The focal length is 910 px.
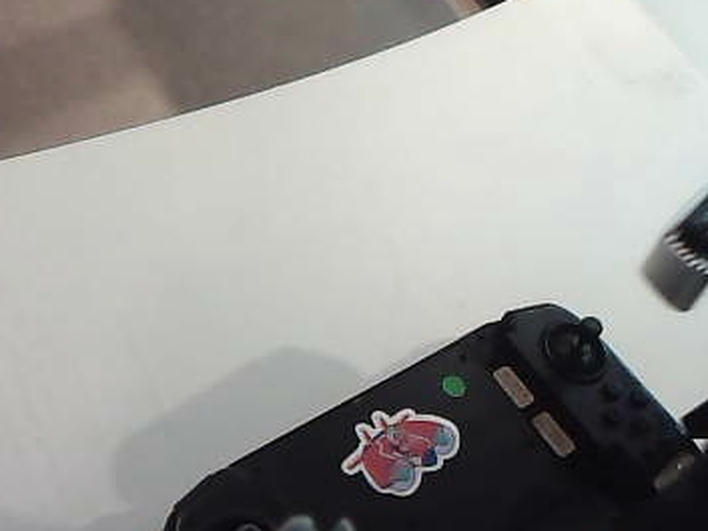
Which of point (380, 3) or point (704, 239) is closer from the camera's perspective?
point (704, 239)

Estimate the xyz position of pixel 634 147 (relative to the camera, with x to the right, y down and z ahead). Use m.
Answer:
(0.172, -0.072, 0.547)

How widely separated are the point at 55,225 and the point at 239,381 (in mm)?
104

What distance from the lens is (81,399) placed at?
0.365m

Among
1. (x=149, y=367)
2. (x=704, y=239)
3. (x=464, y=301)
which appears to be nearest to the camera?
(x=704, y=239)

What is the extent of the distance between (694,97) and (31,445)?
45.8 centimetres

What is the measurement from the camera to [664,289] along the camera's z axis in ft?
1.099

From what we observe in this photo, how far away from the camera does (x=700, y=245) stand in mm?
321

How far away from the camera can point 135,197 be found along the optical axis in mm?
417

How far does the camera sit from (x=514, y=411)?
0.396 metres

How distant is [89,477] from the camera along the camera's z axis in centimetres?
35.2

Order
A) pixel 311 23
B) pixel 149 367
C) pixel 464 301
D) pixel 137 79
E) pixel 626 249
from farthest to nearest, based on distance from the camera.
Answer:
pixel 311 23 > pixel 137 79 > pixel 626 249 > pixel 464 301 > pixel 149 367

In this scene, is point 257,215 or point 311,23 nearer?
point 257,215

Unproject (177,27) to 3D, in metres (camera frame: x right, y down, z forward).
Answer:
(-0.279, -0.377, 1.434)

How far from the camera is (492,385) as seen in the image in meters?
0.403

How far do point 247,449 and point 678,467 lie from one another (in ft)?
0.595

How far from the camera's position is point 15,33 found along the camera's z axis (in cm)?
132.9

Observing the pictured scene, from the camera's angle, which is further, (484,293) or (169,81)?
(169,81)

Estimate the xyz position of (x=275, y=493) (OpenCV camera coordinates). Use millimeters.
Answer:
(-28, 83, 343)

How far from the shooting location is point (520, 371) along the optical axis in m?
0.407

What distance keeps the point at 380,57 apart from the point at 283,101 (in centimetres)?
7.4

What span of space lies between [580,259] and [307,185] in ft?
0.505

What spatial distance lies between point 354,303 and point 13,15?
1.115m
